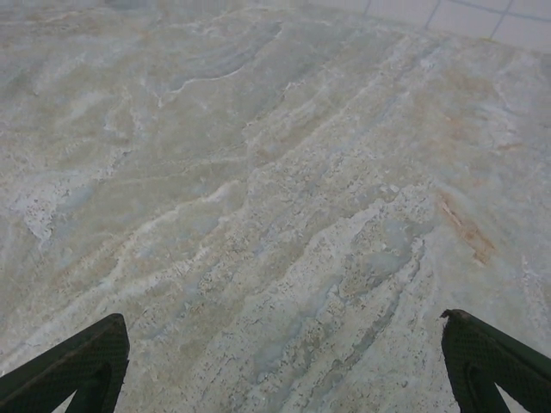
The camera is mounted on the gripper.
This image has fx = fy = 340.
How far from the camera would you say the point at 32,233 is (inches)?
6.7

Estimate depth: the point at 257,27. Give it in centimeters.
34.1

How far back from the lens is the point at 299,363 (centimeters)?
14.7

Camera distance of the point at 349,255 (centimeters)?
18.4

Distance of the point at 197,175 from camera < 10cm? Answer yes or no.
no

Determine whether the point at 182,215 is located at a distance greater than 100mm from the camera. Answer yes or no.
yes

